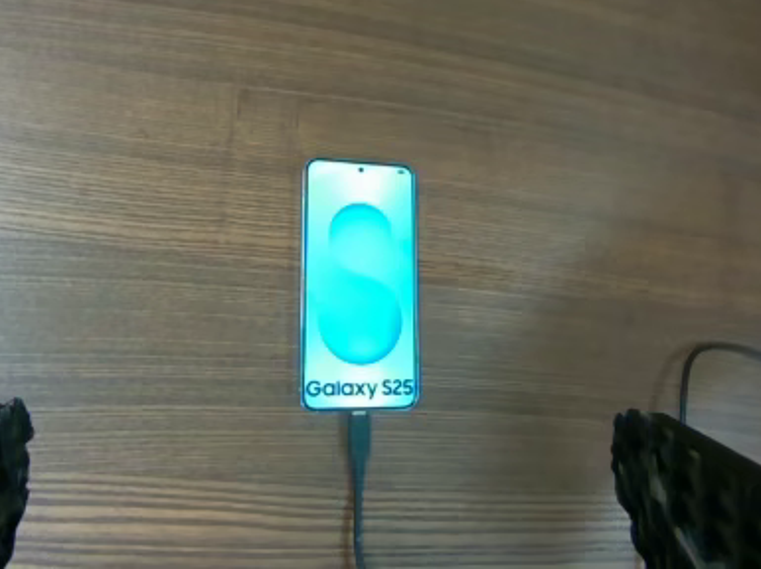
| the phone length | 14.4 cm |
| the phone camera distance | 38.0 cm |
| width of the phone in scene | 7.0 cm |
